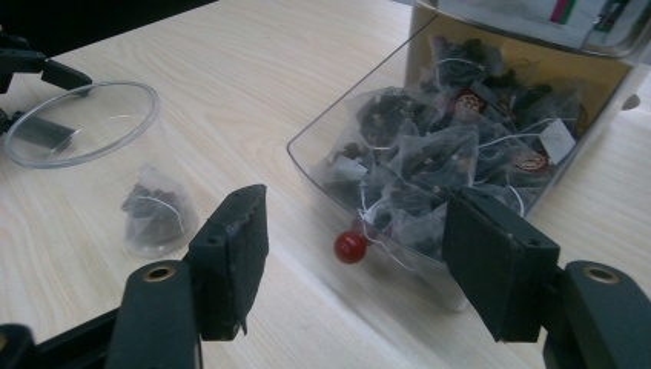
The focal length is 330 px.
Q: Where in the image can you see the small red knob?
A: column 350, row 248
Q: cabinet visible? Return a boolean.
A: false
